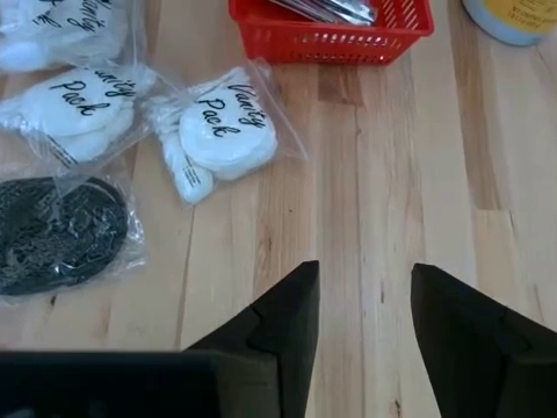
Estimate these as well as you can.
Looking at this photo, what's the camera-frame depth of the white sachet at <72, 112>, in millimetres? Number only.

234

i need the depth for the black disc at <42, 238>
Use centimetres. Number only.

22.9

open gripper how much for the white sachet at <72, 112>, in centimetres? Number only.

8.9

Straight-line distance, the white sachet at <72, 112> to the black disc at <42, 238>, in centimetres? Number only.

8.1

